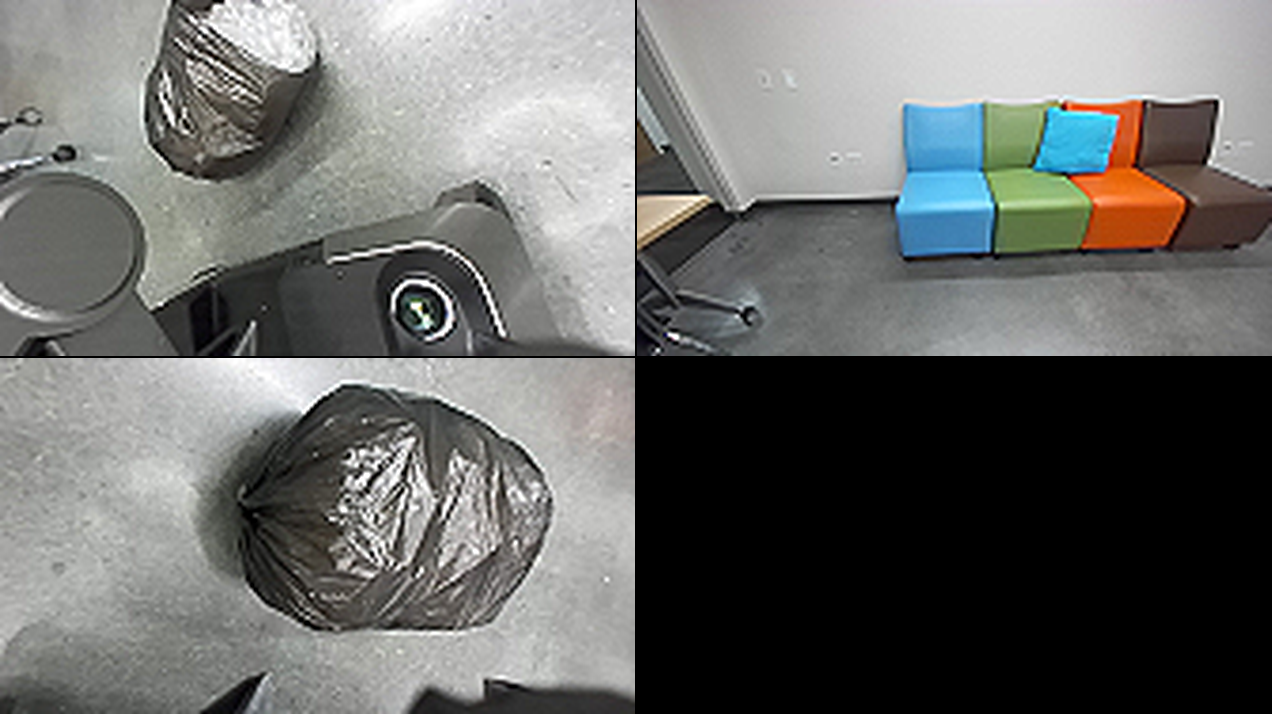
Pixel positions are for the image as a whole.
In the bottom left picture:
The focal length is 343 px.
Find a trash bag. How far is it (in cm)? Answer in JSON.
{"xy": [399, 514], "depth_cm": 30.7}
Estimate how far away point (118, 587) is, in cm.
39.6
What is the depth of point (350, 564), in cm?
29.7
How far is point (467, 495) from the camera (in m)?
0.342
